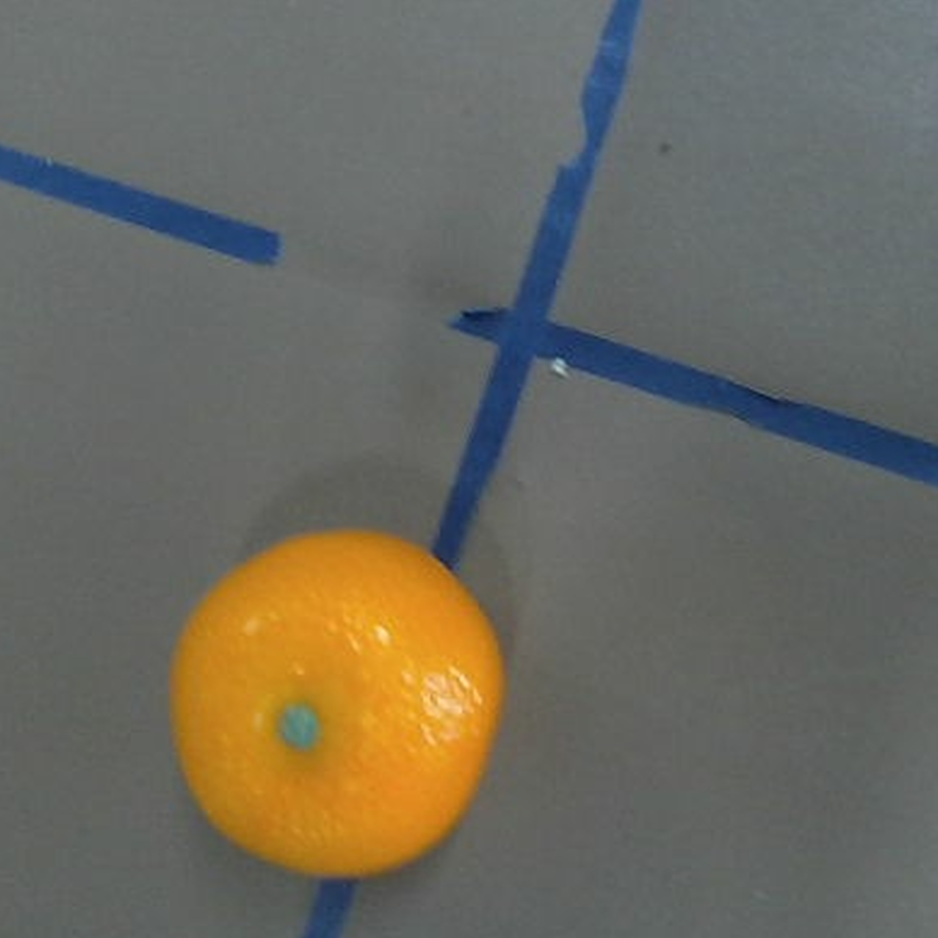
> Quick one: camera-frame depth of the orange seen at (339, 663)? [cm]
23.8
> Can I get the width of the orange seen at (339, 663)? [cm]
7.4
